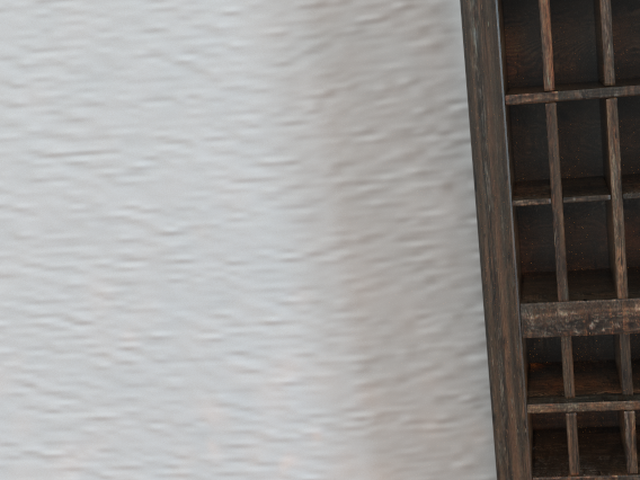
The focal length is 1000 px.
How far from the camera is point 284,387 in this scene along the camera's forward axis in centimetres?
49

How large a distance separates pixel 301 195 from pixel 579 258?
13cm

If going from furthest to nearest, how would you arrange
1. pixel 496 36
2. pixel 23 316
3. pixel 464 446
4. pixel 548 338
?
1. pixel 23 316
2. pixel 464 446
3. pixel 548 338
4. pixel 496 36

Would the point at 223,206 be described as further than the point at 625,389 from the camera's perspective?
Yes

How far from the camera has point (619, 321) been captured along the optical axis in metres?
0.39

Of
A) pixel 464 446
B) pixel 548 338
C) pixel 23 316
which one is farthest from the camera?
pixel 23 316

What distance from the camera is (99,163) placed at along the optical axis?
50 cm

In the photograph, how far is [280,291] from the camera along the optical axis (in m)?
0.49

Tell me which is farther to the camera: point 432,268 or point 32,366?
point 32,366

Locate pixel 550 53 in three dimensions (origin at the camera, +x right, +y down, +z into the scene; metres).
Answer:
(0.09, -0.07, 0.37)

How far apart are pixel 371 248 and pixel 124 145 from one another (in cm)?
13

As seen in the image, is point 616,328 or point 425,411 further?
point 425,411

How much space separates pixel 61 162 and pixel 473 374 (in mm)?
224

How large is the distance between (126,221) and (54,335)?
0.07 meters

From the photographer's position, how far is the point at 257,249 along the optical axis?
1.59ft

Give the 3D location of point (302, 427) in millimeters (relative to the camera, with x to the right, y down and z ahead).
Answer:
(-8, 91, 494)

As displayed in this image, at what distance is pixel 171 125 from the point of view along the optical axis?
485 millimetres

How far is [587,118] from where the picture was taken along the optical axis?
0.42 m

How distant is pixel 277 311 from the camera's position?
1.60ft

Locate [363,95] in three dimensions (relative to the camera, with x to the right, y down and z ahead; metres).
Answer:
(0.02, -0.07, 0.46)

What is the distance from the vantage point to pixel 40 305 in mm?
514

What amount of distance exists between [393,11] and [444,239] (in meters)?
0.11

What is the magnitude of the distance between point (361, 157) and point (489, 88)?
0.10 m
